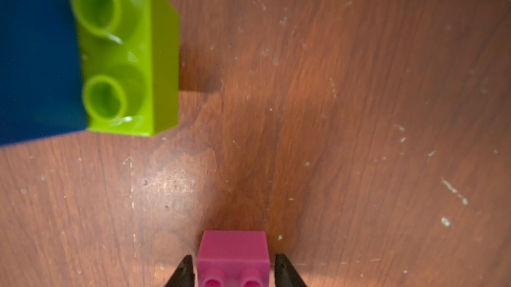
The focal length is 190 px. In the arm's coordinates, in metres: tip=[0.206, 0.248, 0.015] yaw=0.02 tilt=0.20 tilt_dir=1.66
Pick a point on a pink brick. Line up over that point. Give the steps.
Pink brick: pixel (232, 281)
Where the gripper would land: (237, 266)
Offset right in the picture ≈ -0.002 m
Offset up in the picture ≈ 0.003 m
Picture right, in the arm's axes = (cos(yaw), sin(yaw)) = (cos(0.02), sin(0.02)) = (1.000, 0.020)
Picture up, in the arm's axes = (-sin(yaw), cos(yaw)) = (-0.020, 1.000)
Move = offset right · picture right + offset up · picture up = -0.002 · (1.000, 0.020) + 0.003 · (-0.020, 1.000) = (-0.002, 0.003) m
Goal = tip + move = (0.206, 0.248) + (-0.002, 0.003) = (0.204, 0.251) m
Length of the move = √((-0.002)² + 0.003²) = 0.004 m
Lined up to begin with (within 0.02 m)? 0.004 < 0.02, so yes
